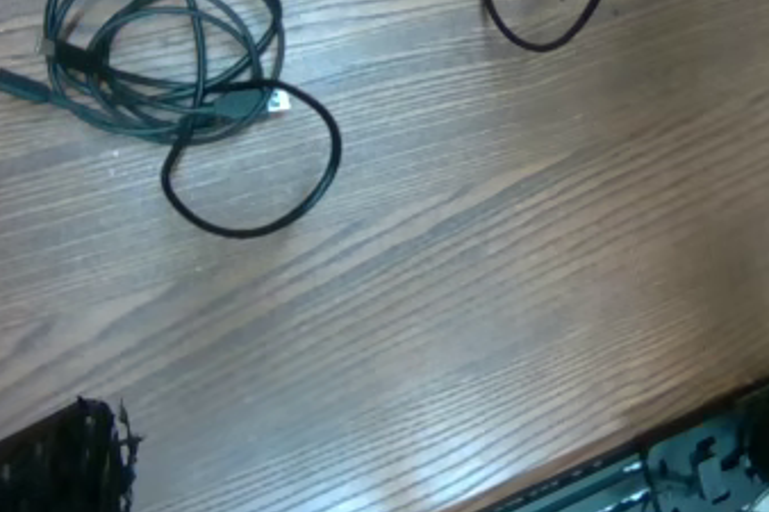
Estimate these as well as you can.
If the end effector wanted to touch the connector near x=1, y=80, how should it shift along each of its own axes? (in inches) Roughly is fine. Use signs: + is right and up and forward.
[-10, -2, 12]
